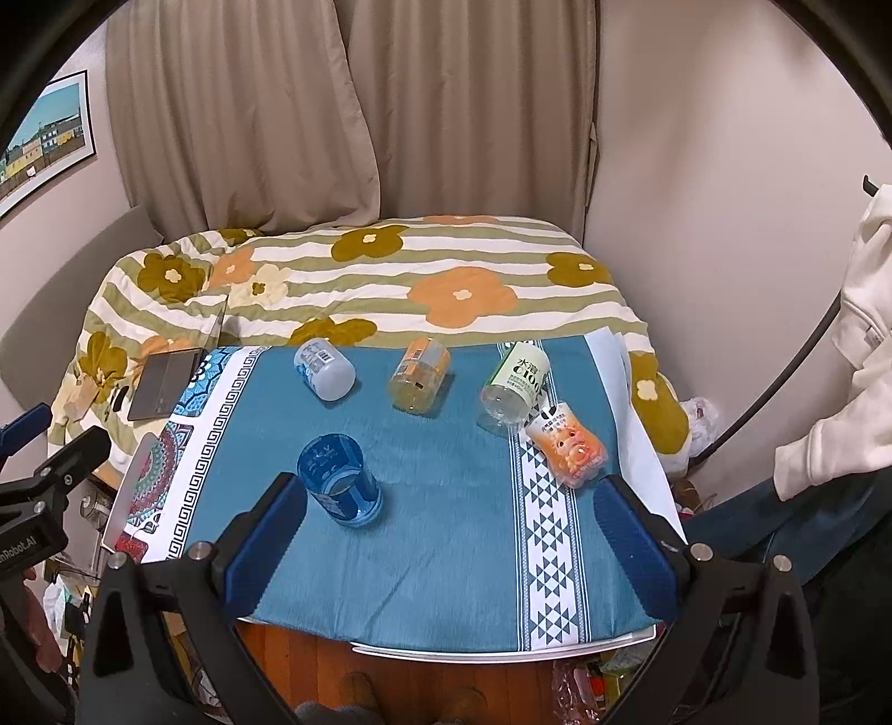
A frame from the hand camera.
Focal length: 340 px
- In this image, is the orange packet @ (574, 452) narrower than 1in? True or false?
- false
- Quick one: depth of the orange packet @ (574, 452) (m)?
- about 0.322m
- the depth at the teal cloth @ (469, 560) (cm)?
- about 30.3cm
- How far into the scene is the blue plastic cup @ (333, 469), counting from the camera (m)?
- about 0.325m
